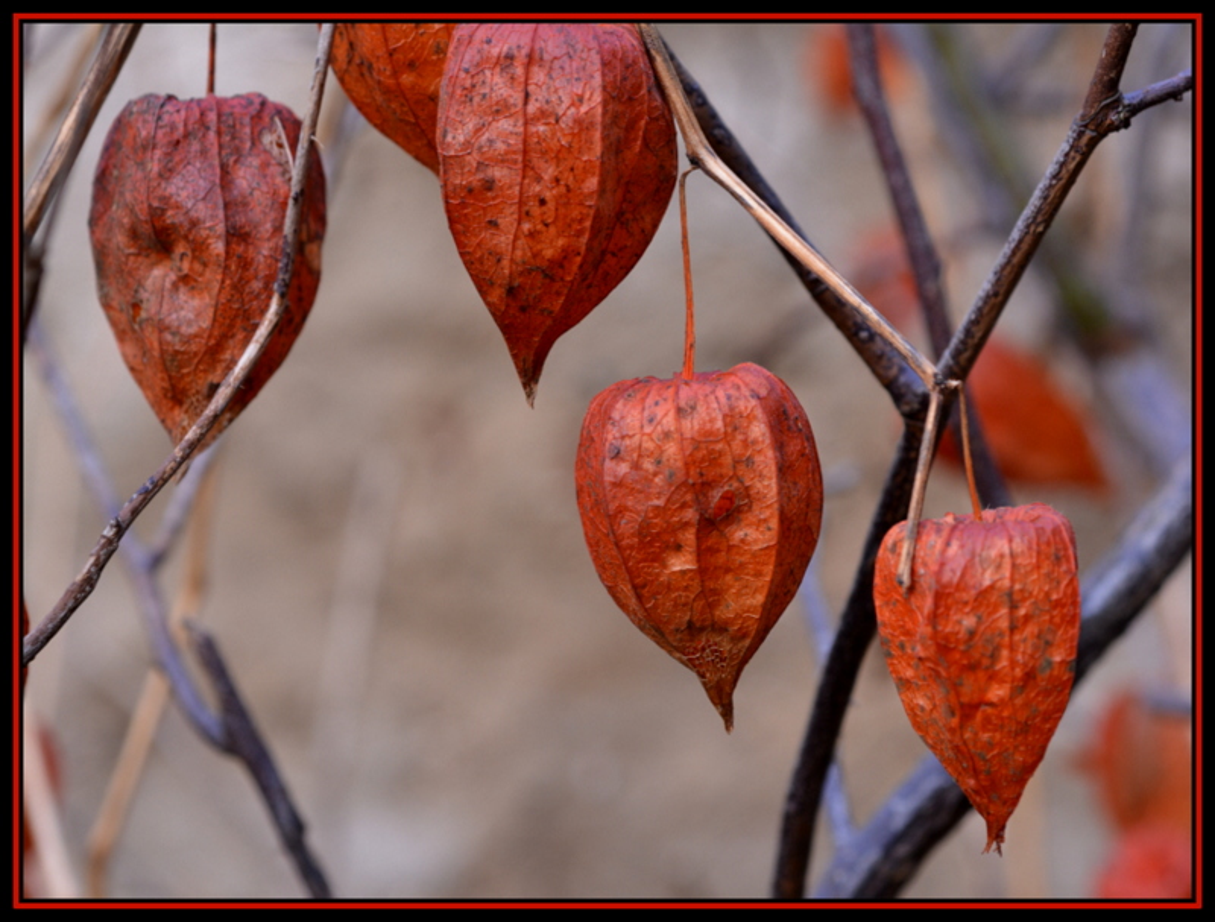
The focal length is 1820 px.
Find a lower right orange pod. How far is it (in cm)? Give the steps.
Pixel: (983, 643)
Endpoints: (980, 515), (989, 849)
Size in pixels = sqrt((989 - 980)^2 + (849 - 515)^2) = 334 px
Physical size: about 4.4 cm
Depth = focal length * physical size / size in pixels = 1820 * 4.4 / 334 = 24.0 cm
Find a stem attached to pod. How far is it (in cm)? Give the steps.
Pixel: (687, 283)
Endpoints: (684, 170), (690, 380)
Size in pixels = sqrt((690 - 684)^2 + (380 - 170)^2) = 210 px
Physical size: about 2.9 cm
Depth = focal length * physical size / size in pixels = 1820 * 2.9 / 210 = 25.1 cm
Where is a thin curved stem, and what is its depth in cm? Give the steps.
Pixel: (222, 392)
Endpoints: (26, 661), (331, 23)
Size in pixels = sqrt((331 - 26)^2 + (661 - 23)^2) = 707 px
Physical size: about 9.8 cm
Depth = focal length * physical size / size in pixels = 1820 * 9.8 / 707 = 25.2 cm
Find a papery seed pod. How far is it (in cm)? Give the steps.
Pixel: (552, 169)
Endpoints: (530, 400), (558, 23)
Size in pixels = sqrt((558 - 530)^2 + (400 - 23)^2) = 378 px
Physical size: about 5.1 cm
Depth = focal length * physical size / size in pixels = 1820 * 5.1 / 378 = 24.6 cm
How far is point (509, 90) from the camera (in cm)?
24.4
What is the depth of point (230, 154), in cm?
27.4
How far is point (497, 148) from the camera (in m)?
0.244
